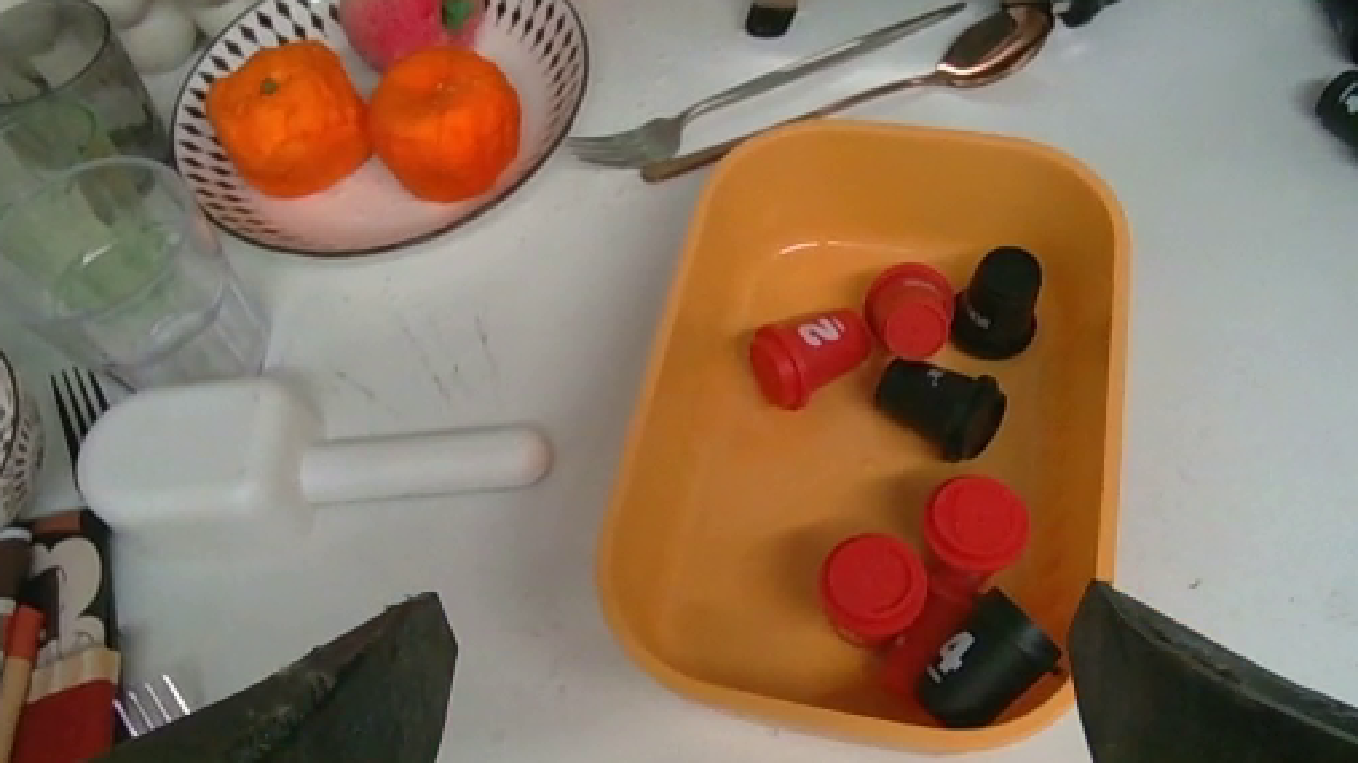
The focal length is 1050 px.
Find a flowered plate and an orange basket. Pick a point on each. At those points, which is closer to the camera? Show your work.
Flowered plate: at (531, 30), depth ≈ 54.0 cm
Orange basket: at (737, 491), depth ≈ 42.0 cm
Compare the depths: 42.0 < 54.0
Closer: orange basket
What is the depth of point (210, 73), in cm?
52.1
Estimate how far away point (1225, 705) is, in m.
0.100
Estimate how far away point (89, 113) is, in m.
0.471
